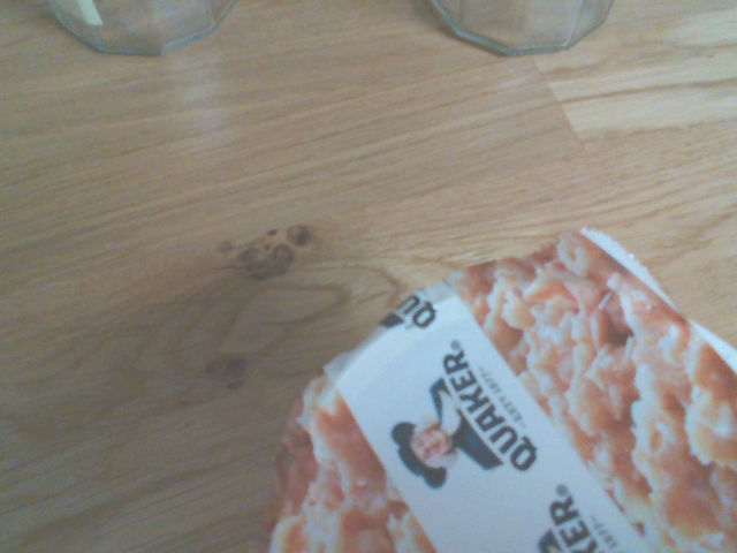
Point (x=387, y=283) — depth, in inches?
7.7 in

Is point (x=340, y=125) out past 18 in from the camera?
No

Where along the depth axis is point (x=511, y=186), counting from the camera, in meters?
0.214 m

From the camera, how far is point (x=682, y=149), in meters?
0.223 m

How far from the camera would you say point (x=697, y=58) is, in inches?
9.6 in

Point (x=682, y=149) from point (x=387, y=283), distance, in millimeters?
107 mm

